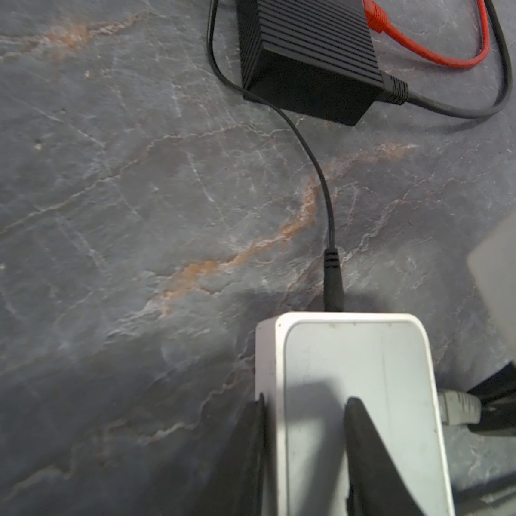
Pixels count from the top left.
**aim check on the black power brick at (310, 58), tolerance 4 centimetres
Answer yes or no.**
No.

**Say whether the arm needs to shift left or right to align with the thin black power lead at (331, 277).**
Right, that's it.

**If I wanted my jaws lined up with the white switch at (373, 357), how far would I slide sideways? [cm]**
Best guess: 2.7 centimetres right.

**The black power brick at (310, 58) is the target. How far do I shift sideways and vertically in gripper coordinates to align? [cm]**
Go 0.7 centimetres right and 10.2 centimetres up.

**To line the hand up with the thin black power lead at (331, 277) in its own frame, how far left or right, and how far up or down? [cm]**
You'd move 1.5 centimetres right and 2.4 centimetres up.

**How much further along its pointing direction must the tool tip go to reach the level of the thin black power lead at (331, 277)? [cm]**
Close to 4.5 centimetres.

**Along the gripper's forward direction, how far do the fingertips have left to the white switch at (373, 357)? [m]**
0.014 metres or so.

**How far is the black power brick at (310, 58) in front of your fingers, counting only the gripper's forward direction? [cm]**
The black power brick at (310, 58): 9.1 centimetres.

